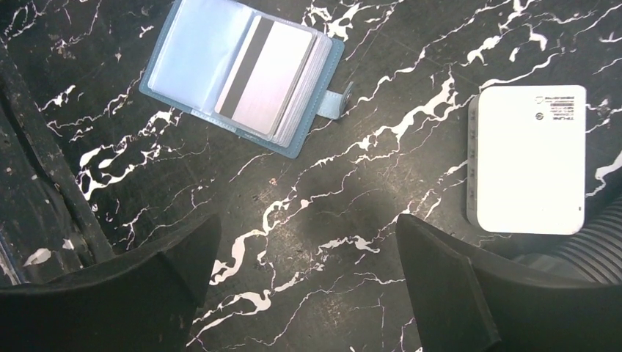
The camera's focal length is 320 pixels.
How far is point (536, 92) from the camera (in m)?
0.22
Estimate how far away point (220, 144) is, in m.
0.28
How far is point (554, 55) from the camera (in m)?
0.24
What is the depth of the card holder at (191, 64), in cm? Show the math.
Real span ≈ 17.7 cm
Edge pixels: (161, 31), (342, 111)
Apparent span = √((342 - 161)² + (111 - 31)²) = 198 px
Depth = focal length · real span / apparent span = 320 · 17.7 / 198 = 28.6 cm
